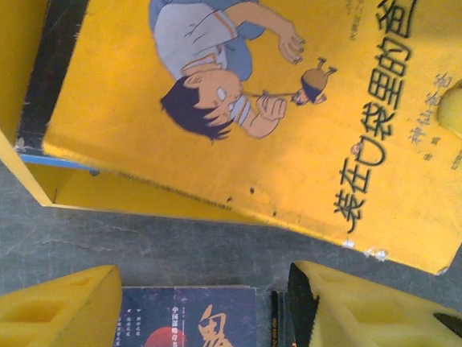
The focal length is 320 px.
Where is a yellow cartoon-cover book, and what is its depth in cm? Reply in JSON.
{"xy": [273, 94], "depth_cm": 14.4}
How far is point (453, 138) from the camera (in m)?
0.151
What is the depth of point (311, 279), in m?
0.077
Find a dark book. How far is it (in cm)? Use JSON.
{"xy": [162, 320], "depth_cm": 27.6}
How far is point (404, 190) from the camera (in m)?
0.152
